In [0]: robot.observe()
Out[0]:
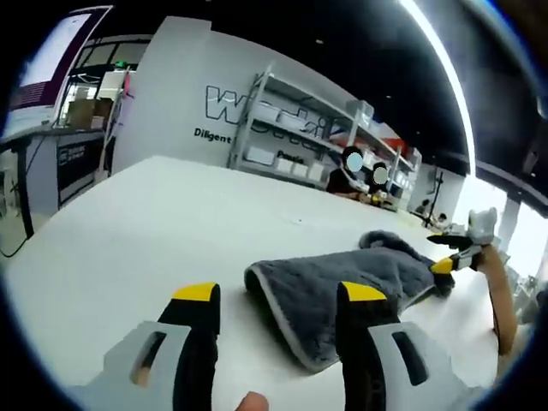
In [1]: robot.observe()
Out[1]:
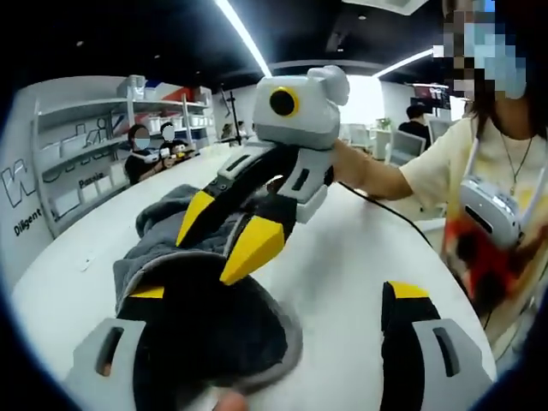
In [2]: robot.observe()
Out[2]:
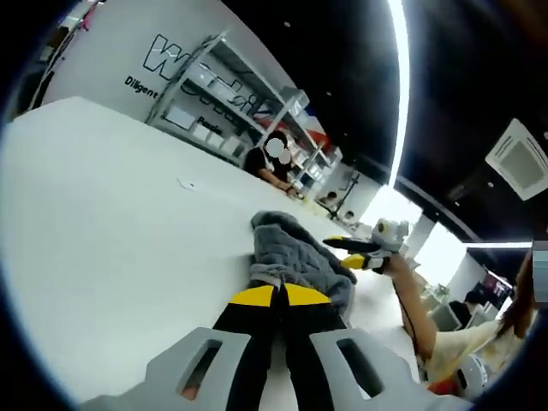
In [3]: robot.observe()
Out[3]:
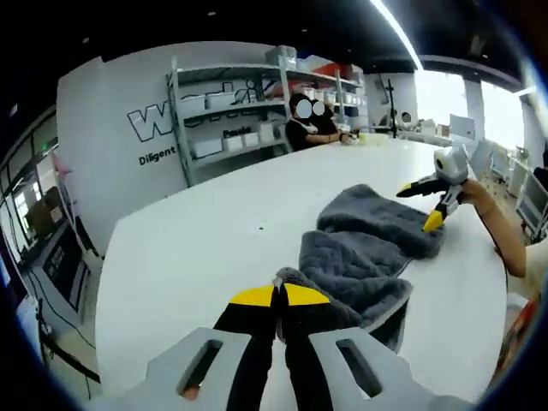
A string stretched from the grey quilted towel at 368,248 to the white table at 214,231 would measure 0.37 metres.
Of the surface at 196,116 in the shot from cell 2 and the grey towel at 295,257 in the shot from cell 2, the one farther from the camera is the surface at 196,116 in the shot from cell 2.
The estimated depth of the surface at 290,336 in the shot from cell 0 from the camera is 0.10 metres.
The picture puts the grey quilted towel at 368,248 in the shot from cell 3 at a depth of 0.29 metres.
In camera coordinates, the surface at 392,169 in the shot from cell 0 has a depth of 3.12 metres.
